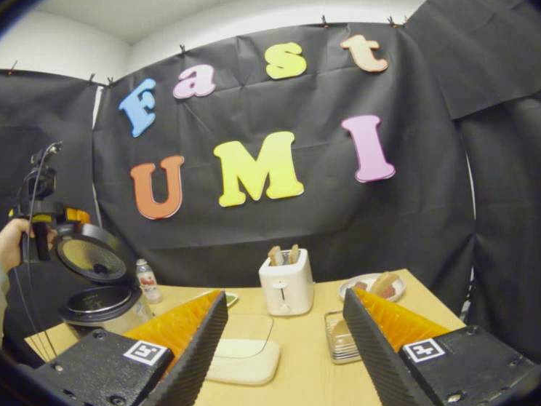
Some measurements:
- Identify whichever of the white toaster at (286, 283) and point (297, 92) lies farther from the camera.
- point (297, 92)
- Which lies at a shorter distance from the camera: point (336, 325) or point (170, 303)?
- point (336, 325)
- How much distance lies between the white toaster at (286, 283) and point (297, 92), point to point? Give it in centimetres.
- 86.9 centimetres
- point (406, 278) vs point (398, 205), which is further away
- point (398, 205)
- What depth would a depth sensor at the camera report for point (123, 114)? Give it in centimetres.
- 103.8 centimetres
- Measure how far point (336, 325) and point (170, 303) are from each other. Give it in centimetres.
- 62.7 centimetres
